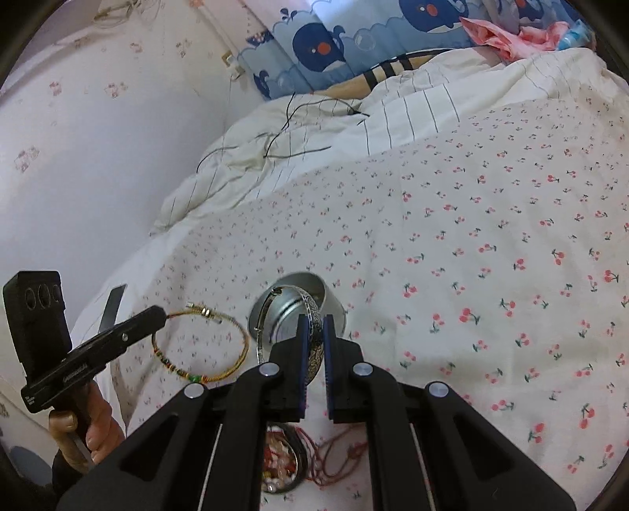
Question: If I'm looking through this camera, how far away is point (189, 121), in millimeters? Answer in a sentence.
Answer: Seen from the camera, point (189, 121) lies at a depth of 876 millimeters.

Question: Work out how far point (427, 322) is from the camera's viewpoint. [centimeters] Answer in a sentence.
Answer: Relative to the camera, point (427, 322) sits at a depth of 18.9 centimeters.

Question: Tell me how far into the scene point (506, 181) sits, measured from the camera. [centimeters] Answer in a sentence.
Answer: Measured from the camera, point (506, 181) is 21.8 centimeters away.

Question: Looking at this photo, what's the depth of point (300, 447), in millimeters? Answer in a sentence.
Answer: Point (300, 447) lies at roughly 175 millimeters from the camera.

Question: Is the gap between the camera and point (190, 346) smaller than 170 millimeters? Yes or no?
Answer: no

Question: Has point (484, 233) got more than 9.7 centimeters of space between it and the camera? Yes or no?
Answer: yes

